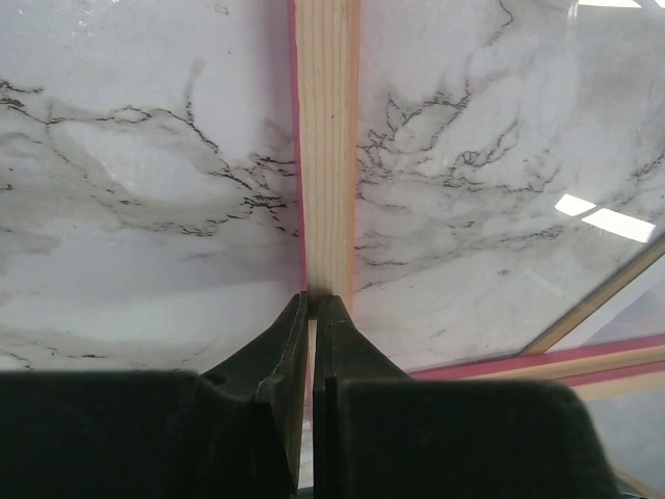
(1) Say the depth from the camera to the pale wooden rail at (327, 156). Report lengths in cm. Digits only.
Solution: 12.7
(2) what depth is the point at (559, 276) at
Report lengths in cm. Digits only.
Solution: 19.9
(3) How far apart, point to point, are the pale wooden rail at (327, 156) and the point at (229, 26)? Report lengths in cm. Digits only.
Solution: 4.7
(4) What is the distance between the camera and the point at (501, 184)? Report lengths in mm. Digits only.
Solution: 165
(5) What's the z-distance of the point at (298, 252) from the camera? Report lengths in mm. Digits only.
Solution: 160
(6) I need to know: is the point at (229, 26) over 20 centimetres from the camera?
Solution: Nope
